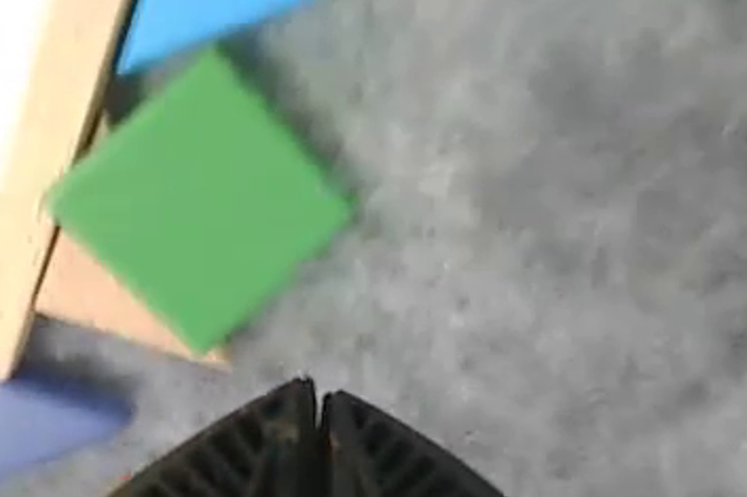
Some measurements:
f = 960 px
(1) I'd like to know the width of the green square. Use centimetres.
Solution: 4 cm
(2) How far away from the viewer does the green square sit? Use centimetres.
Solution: 15 cm
